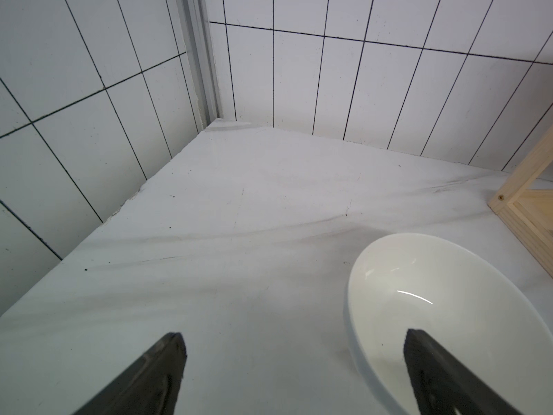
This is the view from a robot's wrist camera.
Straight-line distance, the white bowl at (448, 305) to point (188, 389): 0.194 m.
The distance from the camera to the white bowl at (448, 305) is 0.168 m.
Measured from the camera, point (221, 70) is 0.413 m away.
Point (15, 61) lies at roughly 0.218 m from the camera.
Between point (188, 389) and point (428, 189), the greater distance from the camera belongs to point (428, 189).
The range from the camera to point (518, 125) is 0.319 m.
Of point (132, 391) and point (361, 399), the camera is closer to point (132, 391).
